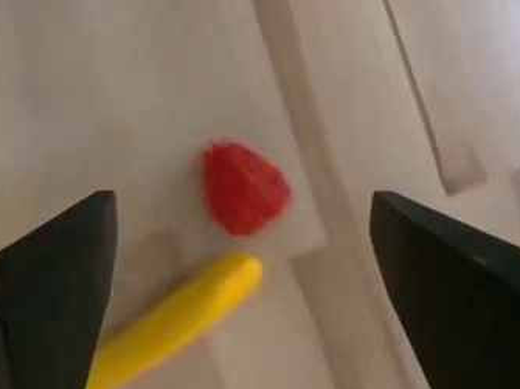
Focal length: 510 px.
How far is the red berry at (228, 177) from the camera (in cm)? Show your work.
True size: about 2.8 cm
Edges: (202, 151), (273, 222)
Size in pixels = sqrt((273 - 202)^2 + (222 - 151)^2) = 100 px
Distance from the camera = focal length * true size / size in pixels = 510 * 2.8 / 100 = 14.3 cm
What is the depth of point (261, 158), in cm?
14.3
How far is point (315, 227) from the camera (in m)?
0.15
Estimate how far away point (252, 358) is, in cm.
14.8
